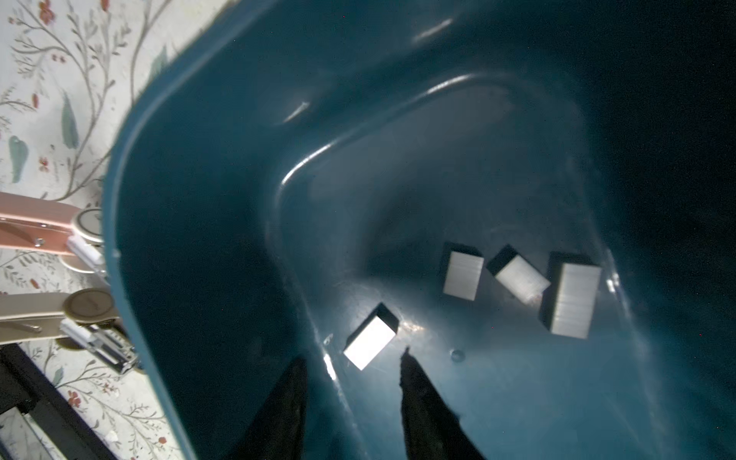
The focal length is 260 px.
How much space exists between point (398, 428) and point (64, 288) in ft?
0.83

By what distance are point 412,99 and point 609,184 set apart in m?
0.07

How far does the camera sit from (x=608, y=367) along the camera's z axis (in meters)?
0.10

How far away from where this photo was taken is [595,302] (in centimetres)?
9.7

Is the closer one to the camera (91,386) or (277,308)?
(277,308)

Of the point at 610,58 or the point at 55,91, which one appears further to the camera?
the point at 55,91

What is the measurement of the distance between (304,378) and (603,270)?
0.375 ft

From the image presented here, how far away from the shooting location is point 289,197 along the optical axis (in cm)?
12.5

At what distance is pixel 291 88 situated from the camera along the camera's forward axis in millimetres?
76

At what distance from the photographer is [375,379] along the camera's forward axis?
0.13 m

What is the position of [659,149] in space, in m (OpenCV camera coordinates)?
(0.090, -0.020, 0.076)

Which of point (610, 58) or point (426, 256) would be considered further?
point (426, 256)

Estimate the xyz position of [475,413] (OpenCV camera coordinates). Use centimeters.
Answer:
(5.6, 8.1, 11.8)

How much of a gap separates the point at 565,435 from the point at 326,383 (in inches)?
4.24

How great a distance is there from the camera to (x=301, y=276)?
0.430ft

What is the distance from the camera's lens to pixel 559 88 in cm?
8.9

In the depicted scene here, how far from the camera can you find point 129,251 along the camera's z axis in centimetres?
7.6

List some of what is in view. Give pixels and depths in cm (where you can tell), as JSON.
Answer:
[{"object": "beige stapler", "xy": [48, 314], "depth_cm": 15.7}, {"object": "teal tray", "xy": [199, 199]}]
